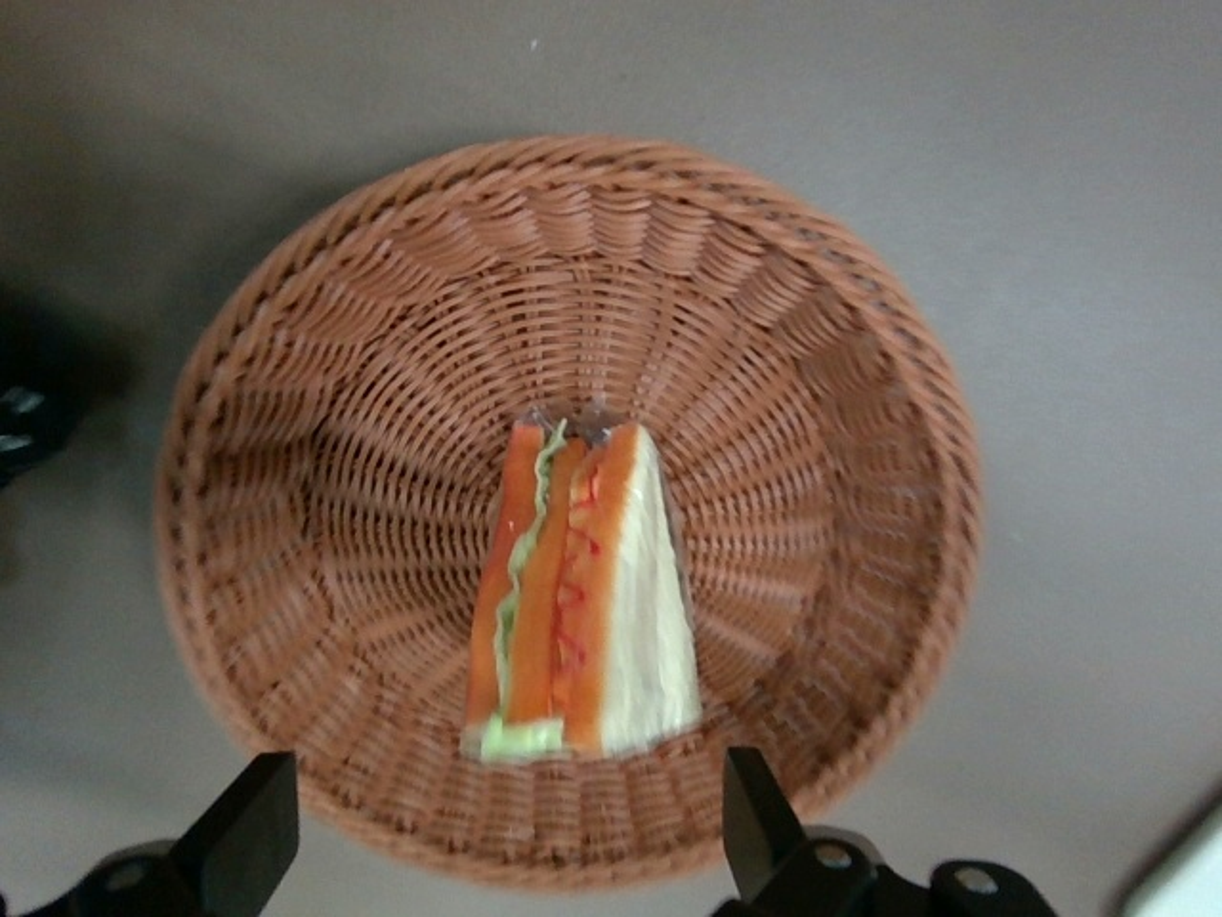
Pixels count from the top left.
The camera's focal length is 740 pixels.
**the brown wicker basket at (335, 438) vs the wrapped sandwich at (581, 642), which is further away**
It's the brown wicker basket.

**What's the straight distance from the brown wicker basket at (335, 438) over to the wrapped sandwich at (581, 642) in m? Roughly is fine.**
About 0.13 m.

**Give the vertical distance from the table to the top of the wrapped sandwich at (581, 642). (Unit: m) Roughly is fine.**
It reaches 0.12 m.

